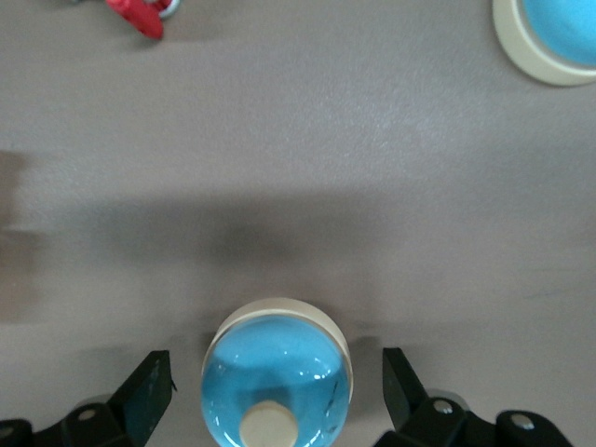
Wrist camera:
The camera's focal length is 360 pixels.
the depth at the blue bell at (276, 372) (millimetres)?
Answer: I'd estimate 128 millimetres.
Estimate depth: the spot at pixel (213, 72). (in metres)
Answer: 0.144 metres or so.
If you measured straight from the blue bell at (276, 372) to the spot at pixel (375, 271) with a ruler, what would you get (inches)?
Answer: I'd say 2.3 inches.
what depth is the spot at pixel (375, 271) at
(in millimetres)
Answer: I'd estimate 152 millimetres.
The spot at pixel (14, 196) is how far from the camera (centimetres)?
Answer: The depth is 15.2 centimetres.
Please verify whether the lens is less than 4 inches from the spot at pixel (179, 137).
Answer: Nope
